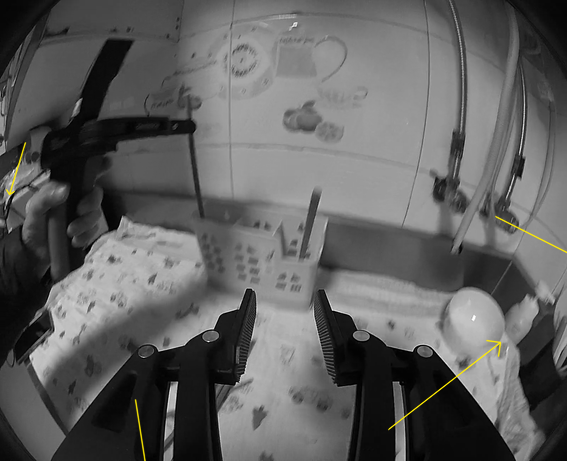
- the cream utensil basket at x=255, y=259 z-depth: 11.7 inches
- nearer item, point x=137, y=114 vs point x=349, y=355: Point x=349, y=355
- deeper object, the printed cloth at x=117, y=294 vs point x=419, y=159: The printed cloth at x=117, y=294
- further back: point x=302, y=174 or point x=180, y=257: Point x=180, y=257
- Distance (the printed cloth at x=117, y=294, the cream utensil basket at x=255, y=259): 12.0 inches
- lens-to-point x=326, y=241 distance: 15.5 inches
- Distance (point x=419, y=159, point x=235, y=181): 13.3 inches
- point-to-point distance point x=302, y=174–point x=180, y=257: 12.1 inches
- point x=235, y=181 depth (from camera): 16.0 inches
